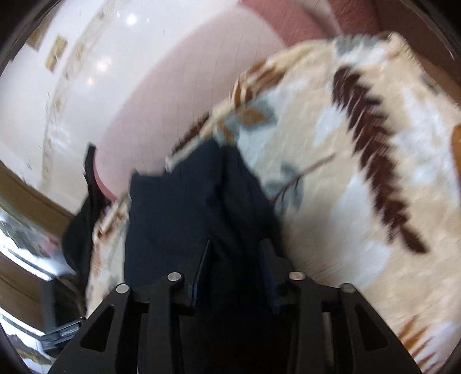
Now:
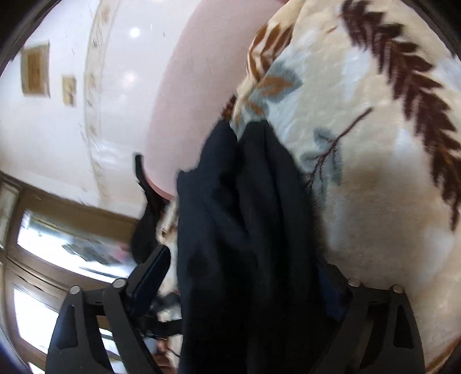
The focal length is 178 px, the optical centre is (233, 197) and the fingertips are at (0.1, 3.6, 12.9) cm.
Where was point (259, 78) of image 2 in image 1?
[238, 105]
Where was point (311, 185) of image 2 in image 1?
[273, 208]
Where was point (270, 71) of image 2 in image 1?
[252, 103]
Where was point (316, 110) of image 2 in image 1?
[286, 146]
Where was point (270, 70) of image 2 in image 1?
[253, 102]
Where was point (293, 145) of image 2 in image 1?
[260, 172]
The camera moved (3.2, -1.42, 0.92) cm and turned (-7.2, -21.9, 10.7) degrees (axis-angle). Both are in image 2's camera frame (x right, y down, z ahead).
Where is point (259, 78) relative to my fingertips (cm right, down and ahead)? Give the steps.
Match in image 1: (238, 105)
Lens distortion: too large to triangulate
Depth ≈ 20.7 cm
Right of the camera ≈ 3.7 cm
Down from the camera ≈ -16.7 cm
From the fingertips = (right, down, depth) - fingertips = (3.7, -16.7, 20.7) - (0.1, 3.6, 12.9) = (3.6, -20.3, 7.8) cm
Between the fingers? no
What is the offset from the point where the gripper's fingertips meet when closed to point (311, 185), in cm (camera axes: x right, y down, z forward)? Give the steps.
Match in image 1: (273, 208)
Lens distortion: too large to triangulate
Depth ≈ 12.3 cm
Right of the camera ≈ 5.8 cm
Down from the camera ≈ -0.9 cm
From the fingertips = (right, down, depth) - fingertips = (5.8, -0.9, 12.3) - (0.1, 3.6, 12.9) = (5.7, -4.5, -0.6) cm
Between the fingers? no
